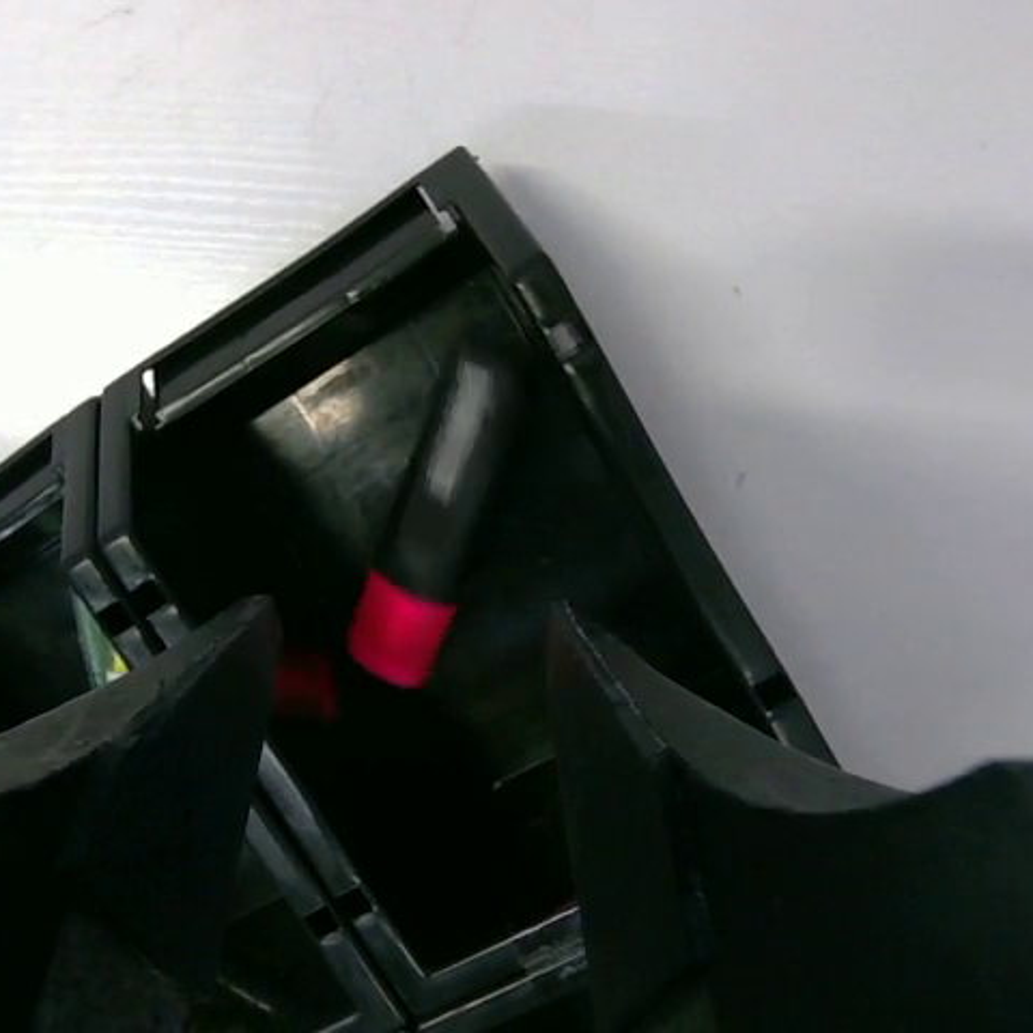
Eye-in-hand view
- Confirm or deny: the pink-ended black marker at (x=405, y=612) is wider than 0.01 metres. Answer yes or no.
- Yes.
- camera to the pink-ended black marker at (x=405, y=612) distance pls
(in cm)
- 24.1 centimetres.
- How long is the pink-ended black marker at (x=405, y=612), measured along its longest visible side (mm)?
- 99 millimetres.
